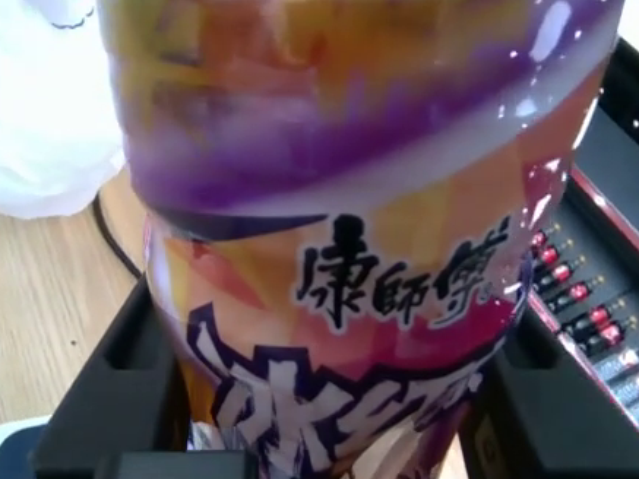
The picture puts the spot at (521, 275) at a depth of 7.2 centimeters.
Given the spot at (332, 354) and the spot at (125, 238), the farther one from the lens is the spot at (125, 238).
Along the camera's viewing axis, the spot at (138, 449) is 6.4 centimeters out.
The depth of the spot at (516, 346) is 8.9 centimeters.
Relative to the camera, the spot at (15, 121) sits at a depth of 16.6 centimeters.
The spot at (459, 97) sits 5.2 centimeters from the camera.
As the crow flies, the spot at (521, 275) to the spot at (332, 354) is 3.0 centimeters.
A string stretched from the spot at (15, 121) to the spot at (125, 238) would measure 18.4 centimeters.
